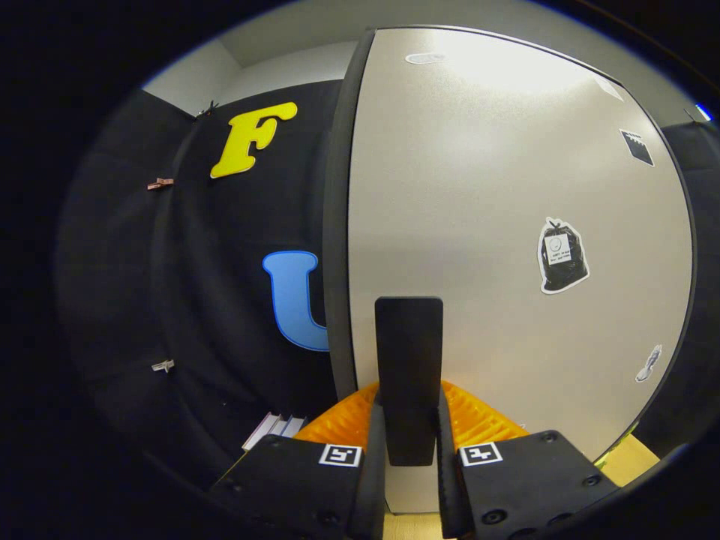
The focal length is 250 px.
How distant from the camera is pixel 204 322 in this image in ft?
2.155

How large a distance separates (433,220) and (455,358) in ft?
0.316

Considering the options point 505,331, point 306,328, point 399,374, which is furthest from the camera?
point 306,328

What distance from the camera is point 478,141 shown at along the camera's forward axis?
12.6 cm

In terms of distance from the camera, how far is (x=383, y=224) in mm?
137

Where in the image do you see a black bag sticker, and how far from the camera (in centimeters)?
[562, 254], 11.9 centimeters

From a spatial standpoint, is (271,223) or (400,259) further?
(271,223)

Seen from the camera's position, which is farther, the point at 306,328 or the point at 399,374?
the point at 306,328

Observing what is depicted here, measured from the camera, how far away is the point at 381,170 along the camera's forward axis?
0.448ft

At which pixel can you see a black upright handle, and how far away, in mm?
(408, 344), 105 mm

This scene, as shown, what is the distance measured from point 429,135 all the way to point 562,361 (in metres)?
0.207

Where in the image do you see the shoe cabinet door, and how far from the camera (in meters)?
(512,187), 0.124 meters

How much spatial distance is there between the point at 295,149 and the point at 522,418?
824 mm

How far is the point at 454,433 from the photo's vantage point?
0.247ft

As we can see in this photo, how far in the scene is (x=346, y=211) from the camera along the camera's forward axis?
14.0 cm

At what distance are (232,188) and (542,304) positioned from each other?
820mm

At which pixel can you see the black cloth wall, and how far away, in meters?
(228, 299), 0.656 meters

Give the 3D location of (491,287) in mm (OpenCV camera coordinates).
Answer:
(76, 12, 128)

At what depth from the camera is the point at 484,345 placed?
0.130 metres

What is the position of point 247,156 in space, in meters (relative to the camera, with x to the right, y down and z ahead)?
(-0.387, -0.416, 0.660)

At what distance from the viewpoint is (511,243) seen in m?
0.125
